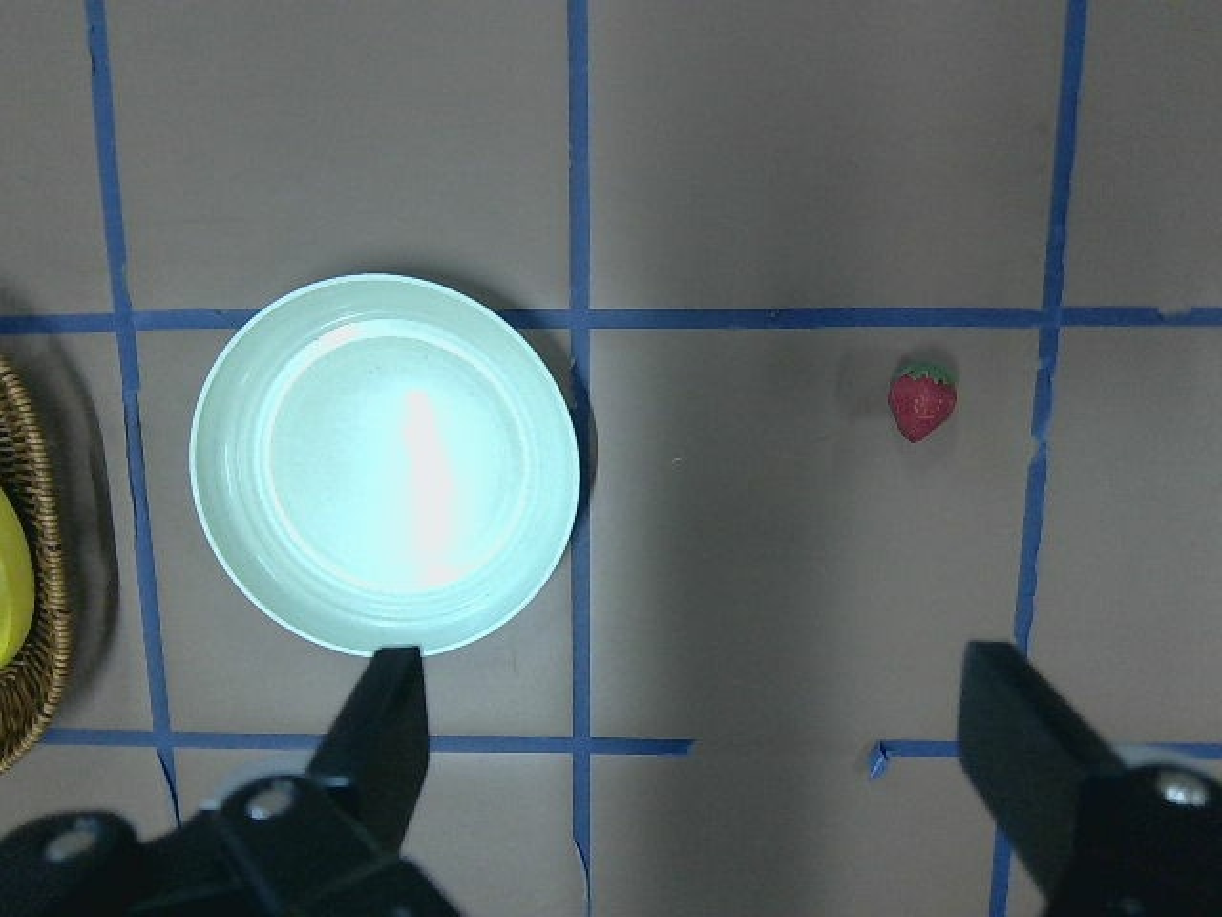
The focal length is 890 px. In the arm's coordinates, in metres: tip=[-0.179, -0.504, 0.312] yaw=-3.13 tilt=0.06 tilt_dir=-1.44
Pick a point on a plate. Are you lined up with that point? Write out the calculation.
Plate: at (384, 444)
Where the gripper would land: (666, 442)
Offset right in the picture: about -0.147 m
Offset up in the picture: about 0.002 m
Picture right, in the arm's axes = (cos(yaw), sin(yaw)) = (cos(-3.13), sin(-3.13)) = (-1.000, -0.012)
Picture up, in the arm's axes = (-sin(yaw), cos(yaw)) = (0.012, -1.000)
Move = offset right * picture right + offset up * picture up = -0.147 * (-1.000, -0.012) + 0.002 * (0.012, -1.000) = (0.147, 0.000) m
Goal = tip + move = (-0.179, -0.504) + (0.147, 0.000) = (-0.032, -0.504) m
Distance to move = sqrt(0.147^2 + 0.000^2) = 0.147 m
Lined up (within 0.02 m)? 0.147 >= 0.02, so no
